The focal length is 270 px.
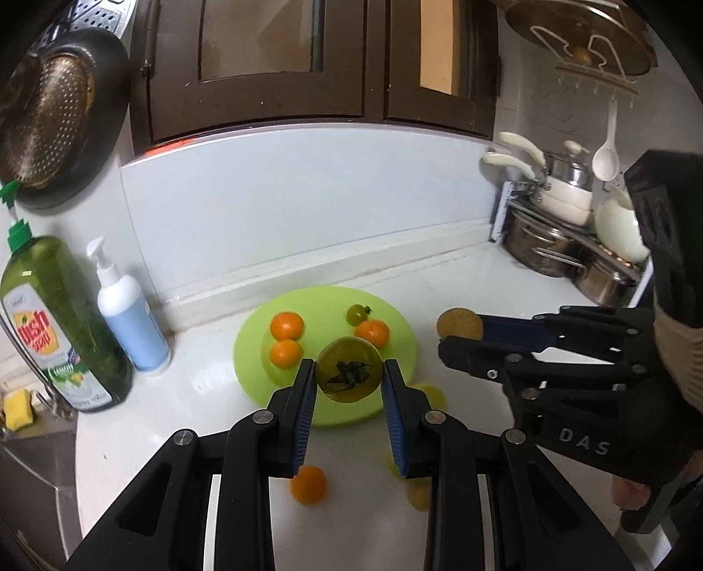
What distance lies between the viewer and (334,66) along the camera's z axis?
31.1 centimetres

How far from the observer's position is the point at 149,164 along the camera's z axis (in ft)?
0.74

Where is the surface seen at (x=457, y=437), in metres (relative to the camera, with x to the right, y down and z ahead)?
(0.032, 0.041, 0.068)

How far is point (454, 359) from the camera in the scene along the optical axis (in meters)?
0.14

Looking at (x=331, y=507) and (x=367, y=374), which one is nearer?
(x=367, y=374)

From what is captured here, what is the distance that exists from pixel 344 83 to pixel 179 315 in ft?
1.46

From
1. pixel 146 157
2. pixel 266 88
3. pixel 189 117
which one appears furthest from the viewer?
pixel 266 88

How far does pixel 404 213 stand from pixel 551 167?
0.39m

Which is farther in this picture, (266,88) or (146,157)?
(266,88)

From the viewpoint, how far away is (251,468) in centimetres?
5.6

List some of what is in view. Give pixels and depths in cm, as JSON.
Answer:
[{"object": "green plate", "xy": [259, 352], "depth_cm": 31.2}, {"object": "green persimmon", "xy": [349, 371], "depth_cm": 10.6}]

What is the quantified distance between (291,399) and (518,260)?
640 mm

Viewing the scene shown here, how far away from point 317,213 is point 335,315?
6.02 inches

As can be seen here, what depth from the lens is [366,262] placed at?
46.4cm

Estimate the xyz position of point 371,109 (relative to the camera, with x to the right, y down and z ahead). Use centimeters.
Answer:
(4.1, -32.8, 38.3)

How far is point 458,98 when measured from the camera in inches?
17.19

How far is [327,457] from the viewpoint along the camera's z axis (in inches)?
8.87

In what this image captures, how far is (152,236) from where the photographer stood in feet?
0.91
